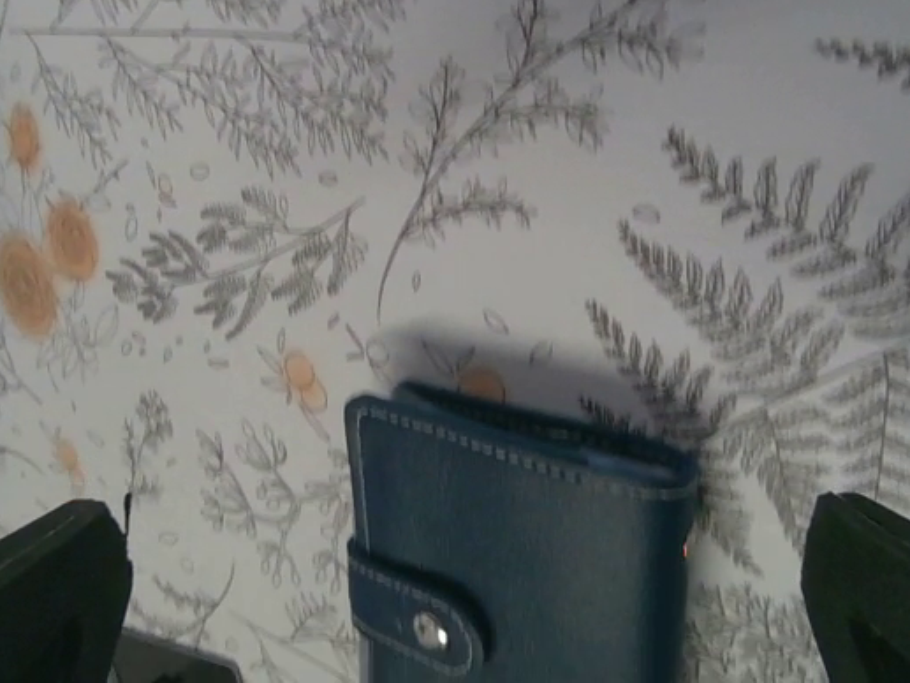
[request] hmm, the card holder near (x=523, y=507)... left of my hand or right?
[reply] Right
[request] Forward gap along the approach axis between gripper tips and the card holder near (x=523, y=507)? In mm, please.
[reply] 44 mm
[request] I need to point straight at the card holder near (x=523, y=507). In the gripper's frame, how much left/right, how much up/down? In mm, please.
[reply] 10 mm to the right; 36 mm down
